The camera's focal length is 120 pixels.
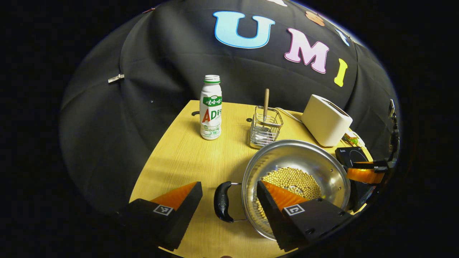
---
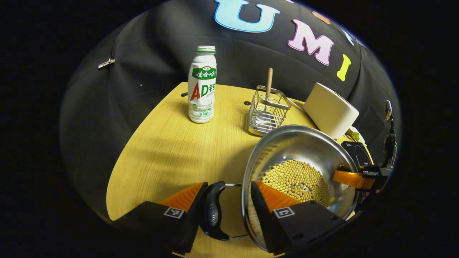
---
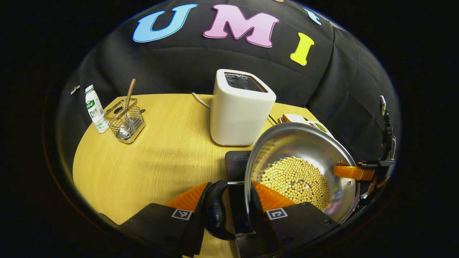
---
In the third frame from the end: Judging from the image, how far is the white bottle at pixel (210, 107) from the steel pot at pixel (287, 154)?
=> The distance is about 227 mm.
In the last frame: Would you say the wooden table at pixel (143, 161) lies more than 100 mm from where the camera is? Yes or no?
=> yes
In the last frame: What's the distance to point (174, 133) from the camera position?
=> Approximately 290 mm.
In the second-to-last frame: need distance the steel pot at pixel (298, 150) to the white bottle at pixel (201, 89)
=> Somewhere around 242 mm.
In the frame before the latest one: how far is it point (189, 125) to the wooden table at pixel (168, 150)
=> The distance is about 89 mm.
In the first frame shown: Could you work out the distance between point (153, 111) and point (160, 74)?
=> They're about 242 mm apart.
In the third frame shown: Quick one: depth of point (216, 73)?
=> Around 253 mm.
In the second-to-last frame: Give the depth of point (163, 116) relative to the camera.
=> The camera is 260 mm from point (163, 116).
